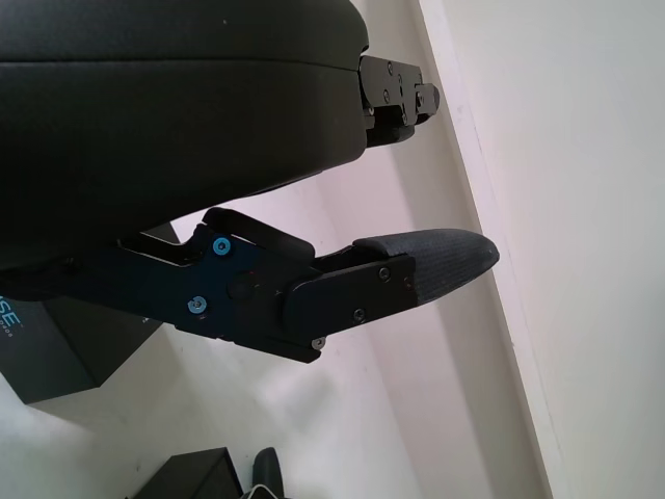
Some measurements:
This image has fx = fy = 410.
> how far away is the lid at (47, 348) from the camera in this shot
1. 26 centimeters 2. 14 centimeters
2
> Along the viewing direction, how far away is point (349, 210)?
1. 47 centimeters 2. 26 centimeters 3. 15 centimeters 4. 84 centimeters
1
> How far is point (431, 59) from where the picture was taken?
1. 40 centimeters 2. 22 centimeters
1
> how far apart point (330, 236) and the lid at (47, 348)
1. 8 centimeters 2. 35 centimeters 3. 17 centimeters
2
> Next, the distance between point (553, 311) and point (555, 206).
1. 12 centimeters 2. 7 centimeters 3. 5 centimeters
1
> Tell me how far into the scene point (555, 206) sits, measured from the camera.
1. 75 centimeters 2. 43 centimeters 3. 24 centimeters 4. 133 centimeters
2
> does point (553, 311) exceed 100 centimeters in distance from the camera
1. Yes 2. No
2
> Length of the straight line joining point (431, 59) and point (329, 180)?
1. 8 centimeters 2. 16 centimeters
2
